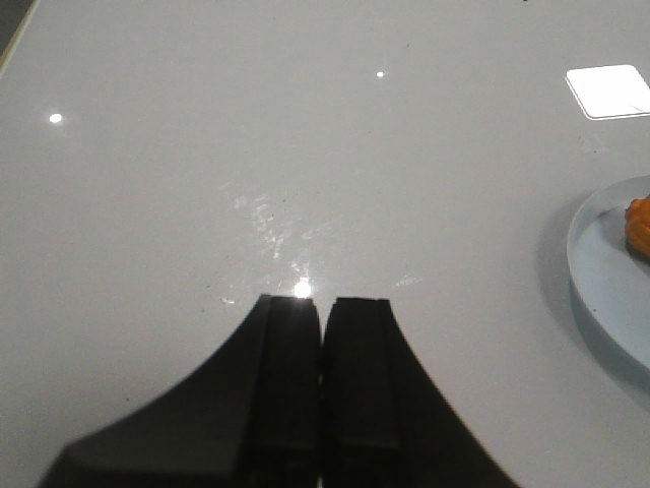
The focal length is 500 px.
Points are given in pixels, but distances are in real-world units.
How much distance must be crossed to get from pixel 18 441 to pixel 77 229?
6.89 inches

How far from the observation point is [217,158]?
47.5cm

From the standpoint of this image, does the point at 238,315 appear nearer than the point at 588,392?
No

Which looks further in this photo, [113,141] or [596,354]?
[113,141]

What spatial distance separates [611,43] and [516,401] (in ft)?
1.37

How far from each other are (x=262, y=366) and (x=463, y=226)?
33.9cm

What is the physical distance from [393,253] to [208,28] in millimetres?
397

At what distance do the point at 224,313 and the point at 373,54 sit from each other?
34.1 centimetres

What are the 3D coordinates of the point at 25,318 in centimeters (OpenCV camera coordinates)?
(-22.9, 7.4, 38.3)

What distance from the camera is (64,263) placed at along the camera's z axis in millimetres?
412

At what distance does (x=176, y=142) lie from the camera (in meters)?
0.49

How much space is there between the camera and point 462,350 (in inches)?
13.37

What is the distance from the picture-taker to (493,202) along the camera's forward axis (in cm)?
41.6

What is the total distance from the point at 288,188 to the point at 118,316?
0.17 m

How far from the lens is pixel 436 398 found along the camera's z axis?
0.271 feet

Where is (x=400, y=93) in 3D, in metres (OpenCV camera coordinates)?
(0.077, -0.132, 0.514)

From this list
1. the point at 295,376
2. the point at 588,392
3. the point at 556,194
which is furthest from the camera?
the point at 556,194

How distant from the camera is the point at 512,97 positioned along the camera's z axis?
496mm

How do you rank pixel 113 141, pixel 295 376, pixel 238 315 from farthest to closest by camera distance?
1. pixel 113 141
2. pixel 238 315
3. pixel 295 376

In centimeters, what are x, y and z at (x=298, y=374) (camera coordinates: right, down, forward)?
(-0.5, 2.6, 8.6)

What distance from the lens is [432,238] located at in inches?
15.70

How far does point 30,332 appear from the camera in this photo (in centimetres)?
37.5

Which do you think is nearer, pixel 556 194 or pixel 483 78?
pixel 556 194
